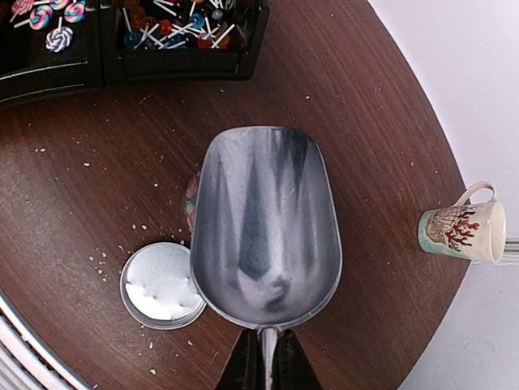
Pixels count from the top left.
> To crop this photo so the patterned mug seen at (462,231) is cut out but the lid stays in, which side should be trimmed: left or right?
Right
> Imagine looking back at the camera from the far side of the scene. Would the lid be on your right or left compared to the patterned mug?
Right
